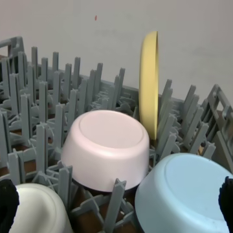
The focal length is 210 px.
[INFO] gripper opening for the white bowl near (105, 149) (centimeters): 10.1
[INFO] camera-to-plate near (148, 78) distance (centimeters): 28.2
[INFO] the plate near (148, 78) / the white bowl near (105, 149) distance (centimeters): 11.6
